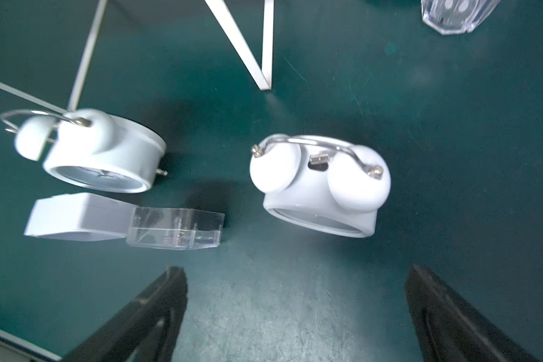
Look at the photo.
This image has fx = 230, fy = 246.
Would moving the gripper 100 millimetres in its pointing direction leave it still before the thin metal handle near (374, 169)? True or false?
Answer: False
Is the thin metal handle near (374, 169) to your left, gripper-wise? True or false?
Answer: False
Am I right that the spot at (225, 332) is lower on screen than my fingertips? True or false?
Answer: True
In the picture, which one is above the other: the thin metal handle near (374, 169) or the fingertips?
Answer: The thin metal handle near (374, 169)
